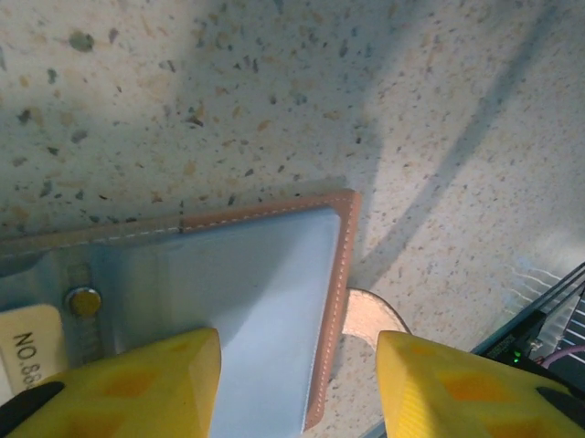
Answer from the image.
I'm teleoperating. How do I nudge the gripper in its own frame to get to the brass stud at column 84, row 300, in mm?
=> 44 left, then 25 up, then 12 back
